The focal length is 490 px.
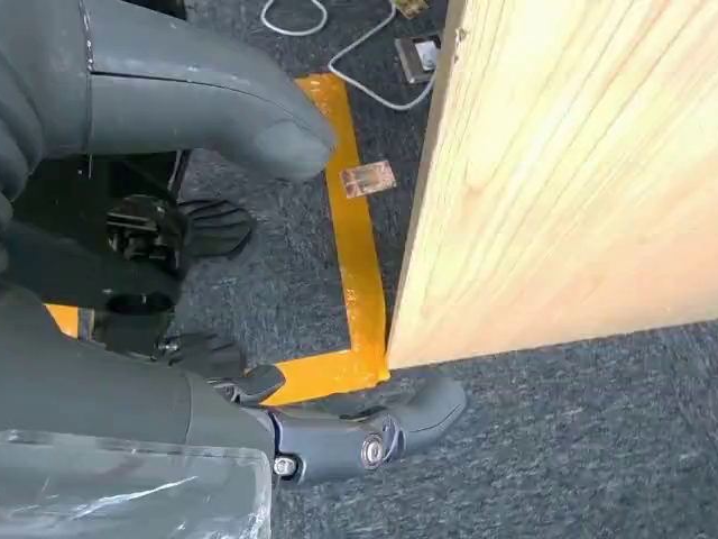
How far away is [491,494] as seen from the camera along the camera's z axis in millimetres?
695

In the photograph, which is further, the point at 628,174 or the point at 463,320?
the point at 463,320

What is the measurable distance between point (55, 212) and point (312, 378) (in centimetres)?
53.5

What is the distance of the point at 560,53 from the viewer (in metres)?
0.202

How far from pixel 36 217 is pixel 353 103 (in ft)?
2.503

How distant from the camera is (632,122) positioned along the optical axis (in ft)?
0.836

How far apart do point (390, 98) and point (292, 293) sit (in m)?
0.440

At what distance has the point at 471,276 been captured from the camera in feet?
1.409

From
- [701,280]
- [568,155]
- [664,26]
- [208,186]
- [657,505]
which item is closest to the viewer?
[664,26]

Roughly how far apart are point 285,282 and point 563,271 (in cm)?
48.2

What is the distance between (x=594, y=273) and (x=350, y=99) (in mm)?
635

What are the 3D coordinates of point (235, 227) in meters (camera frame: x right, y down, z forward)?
(-0.215, -0.073, 0.832)

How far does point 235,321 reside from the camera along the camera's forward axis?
31.17 inches

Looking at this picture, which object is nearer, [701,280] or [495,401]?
[701,280]

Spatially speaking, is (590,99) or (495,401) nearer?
(590,99)

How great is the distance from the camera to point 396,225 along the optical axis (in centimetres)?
85.9

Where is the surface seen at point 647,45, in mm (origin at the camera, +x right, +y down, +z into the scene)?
(120, -93, 206)

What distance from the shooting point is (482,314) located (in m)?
0.550

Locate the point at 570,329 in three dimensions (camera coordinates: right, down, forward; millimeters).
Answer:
(296, 85, 691)

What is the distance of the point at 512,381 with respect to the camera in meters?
0.751

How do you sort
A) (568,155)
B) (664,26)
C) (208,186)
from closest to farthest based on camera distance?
(664,26) → (568,155) → (208,186)

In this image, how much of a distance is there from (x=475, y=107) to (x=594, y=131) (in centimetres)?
7.7

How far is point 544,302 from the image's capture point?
1.777 feet
